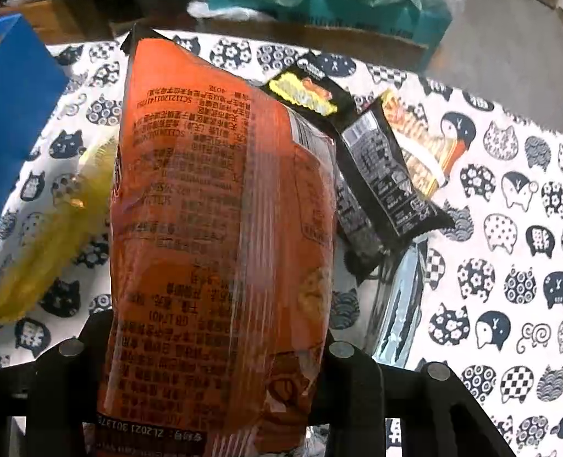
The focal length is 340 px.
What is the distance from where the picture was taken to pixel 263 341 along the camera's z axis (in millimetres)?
76

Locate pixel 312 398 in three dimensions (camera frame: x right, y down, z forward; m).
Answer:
(0.010, 0.044, 0.080)

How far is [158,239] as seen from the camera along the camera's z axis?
7.1 centimetres

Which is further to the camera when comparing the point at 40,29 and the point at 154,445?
the point at 40,29

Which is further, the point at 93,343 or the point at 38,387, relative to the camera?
the point at 93,343

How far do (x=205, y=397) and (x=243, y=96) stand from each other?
0.079 m

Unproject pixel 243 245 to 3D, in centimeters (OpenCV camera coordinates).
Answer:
(-0.9, 0.4, 7.9)

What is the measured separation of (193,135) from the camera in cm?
8.0

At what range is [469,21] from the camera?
2.735 ft

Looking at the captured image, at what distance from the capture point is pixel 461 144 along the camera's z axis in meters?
0.266

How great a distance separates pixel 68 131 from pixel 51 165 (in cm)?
3.8

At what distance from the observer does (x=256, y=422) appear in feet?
0.237

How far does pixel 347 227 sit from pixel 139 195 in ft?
0.629

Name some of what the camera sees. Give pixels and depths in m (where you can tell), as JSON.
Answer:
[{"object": "orange-striped pack", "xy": [424, 142], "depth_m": 0.244}, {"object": "clear wrapper", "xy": [402, 301]}, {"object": "large orange snack bag", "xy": [220, 241], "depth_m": 0.076}]

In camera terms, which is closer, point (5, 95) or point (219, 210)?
point (219, 210)

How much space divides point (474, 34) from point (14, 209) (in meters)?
1.227

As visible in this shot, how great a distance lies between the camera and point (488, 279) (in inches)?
10.23

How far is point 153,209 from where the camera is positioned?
0.238 ft
